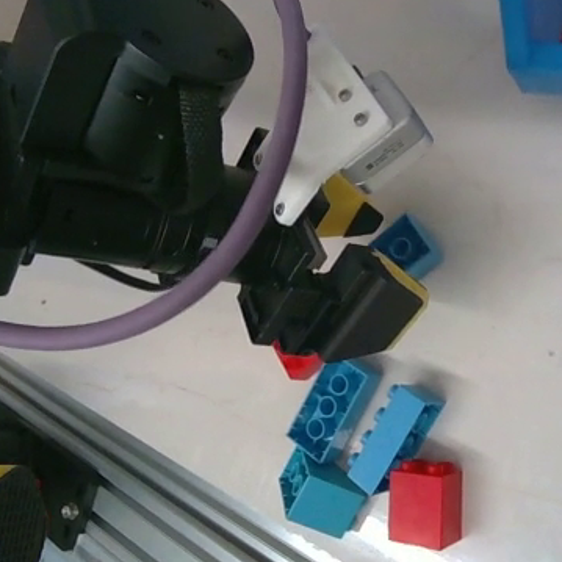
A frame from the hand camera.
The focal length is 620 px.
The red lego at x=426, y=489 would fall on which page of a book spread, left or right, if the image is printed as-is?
right
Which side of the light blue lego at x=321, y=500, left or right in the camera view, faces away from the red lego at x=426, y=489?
left
